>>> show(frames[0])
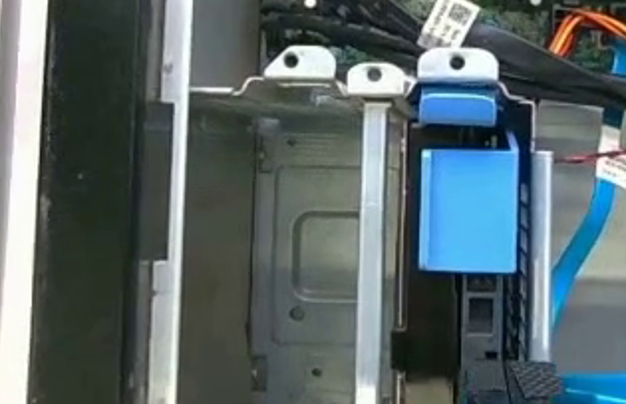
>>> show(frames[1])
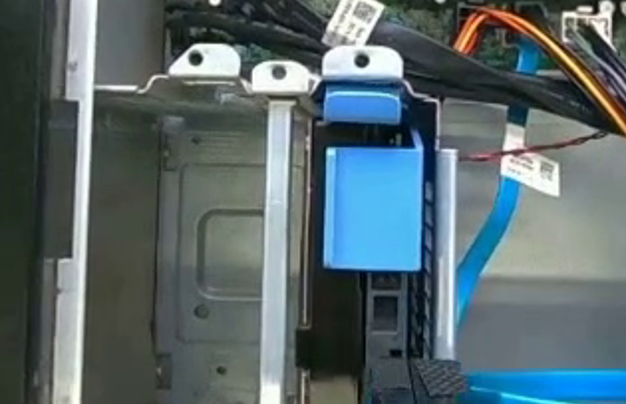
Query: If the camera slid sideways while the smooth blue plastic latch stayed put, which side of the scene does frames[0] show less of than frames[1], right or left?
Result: Right.
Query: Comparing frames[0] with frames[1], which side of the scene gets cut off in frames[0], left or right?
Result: Right.
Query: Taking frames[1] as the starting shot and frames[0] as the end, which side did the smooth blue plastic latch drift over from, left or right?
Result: Left.
